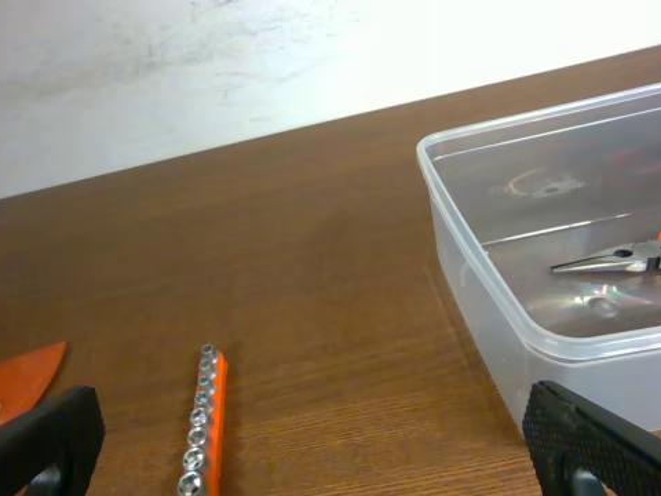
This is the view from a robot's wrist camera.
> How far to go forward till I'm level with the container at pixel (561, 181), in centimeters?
Still 23.7 cm.
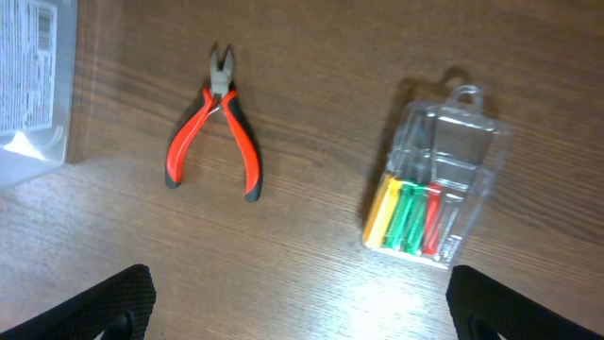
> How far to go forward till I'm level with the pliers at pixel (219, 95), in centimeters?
Still 15.3 cm.
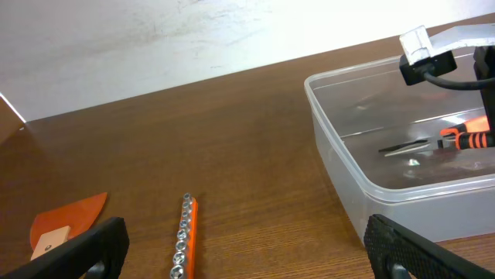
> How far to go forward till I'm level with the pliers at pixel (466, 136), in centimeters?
Still 17.9 cm.
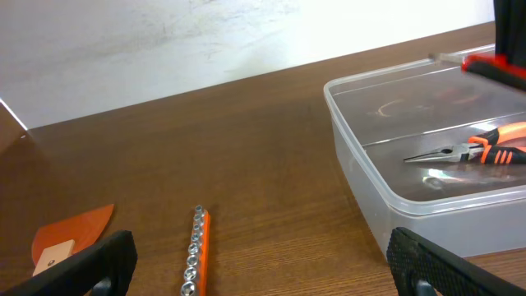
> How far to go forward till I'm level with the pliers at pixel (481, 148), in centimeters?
Still 19.2 cm.
